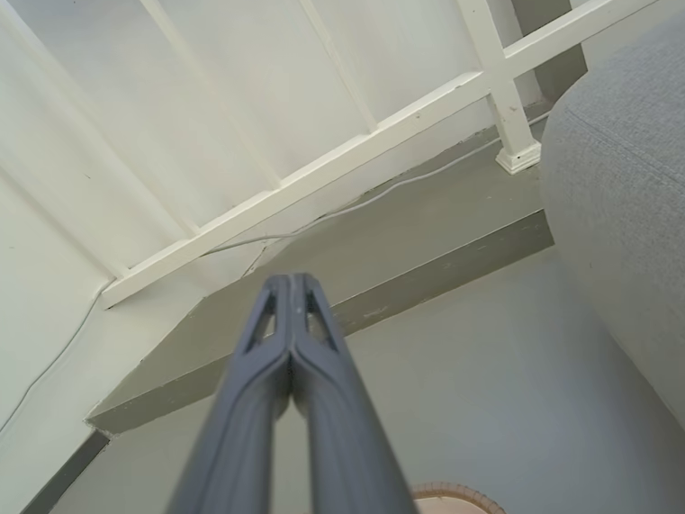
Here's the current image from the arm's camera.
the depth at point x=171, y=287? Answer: 97.7 centimetres
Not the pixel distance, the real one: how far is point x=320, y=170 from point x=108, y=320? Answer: 55.9 centimetres
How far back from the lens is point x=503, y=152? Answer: 81.3 centimetres
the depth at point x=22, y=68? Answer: 72.9 centimetres
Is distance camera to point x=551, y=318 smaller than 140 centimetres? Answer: yes
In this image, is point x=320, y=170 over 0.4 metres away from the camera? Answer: yes
